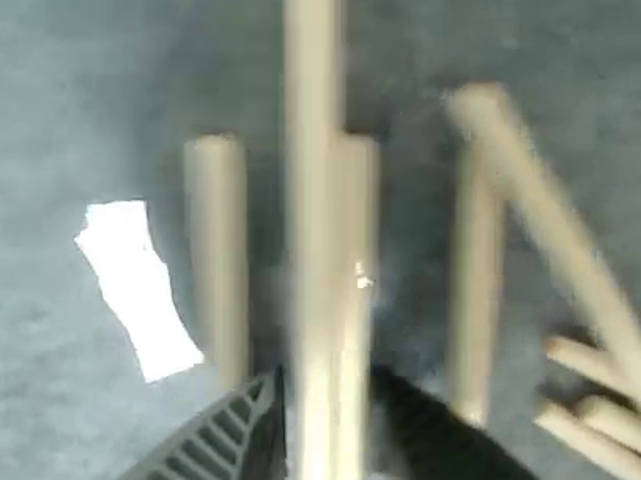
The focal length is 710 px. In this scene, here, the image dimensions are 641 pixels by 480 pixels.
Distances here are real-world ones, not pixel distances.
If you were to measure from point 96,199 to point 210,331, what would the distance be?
27 millimetres

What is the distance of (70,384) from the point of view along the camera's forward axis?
11.6cm

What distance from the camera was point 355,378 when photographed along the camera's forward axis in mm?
110

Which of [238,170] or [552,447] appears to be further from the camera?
[552,447]

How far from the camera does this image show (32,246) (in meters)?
0.10

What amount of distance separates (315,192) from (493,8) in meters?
0.03

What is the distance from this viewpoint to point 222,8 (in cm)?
9.1

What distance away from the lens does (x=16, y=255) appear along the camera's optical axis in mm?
105

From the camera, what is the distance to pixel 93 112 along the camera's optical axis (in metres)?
0.10

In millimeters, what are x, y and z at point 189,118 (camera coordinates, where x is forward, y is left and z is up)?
(97, 17, 16)

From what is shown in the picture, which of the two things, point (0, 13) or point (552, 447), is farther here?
point (552, 447)

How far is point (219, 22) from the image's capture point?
9.2 cm

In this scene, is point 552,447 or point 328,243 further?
point 552,447

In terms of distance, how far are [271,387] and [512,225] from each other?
44 mm

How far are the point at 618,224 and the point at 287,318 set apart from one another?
2.04 inches

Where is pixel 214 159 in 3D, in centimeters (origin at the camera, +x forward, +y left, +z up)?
(9.9, 1.5, 1.1)

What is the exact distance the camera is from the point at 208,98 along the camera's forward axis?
9.6 cm

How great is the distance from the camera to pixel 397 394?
0.370ft

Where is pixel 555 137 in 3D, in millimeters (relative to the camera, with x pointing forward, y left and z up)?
(99, -33, 14)

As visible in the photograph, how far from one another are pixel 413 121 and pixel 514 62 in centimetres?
1.5

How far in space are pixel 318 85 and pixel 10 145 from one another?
0.04 metres
